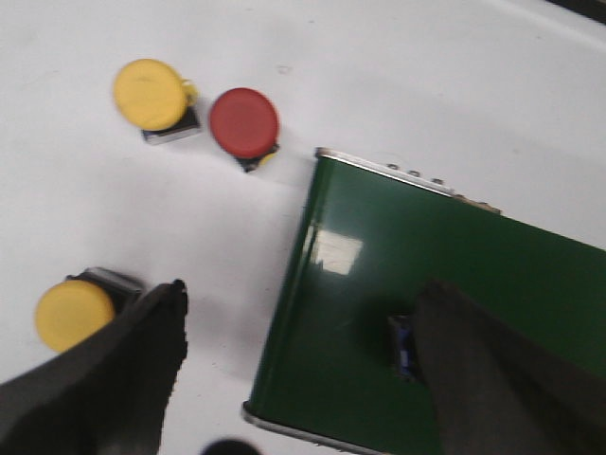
Q: Picture this frame reflected across its horizontal center line. On which side of the red button at x=244, y=125, left or right, does the yellow button at x=74, y=308 land?
A: left
Q: If detections are sorted by top-left-origin y in descending order, which comes first, the red button at x=244, y=125 or the yellow button at x=74, y=308?
A: the yellow button
Q: If the red button at x=244, y=125 shifted slightly right in the frame, would the horizontal distance between the red button at x=244, y=125 and the yellow button at x=74, y=308 shrink?
A: no
